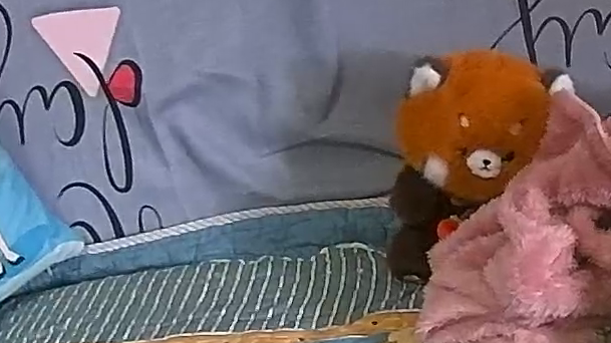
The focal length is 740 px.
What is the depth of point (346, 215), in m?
0.797
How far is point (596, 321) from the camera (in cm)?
56.6
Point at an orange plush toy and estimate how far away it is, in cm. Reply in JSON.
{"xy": [471, 117], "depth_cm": 61.9}
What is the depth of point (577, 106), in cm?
57.4
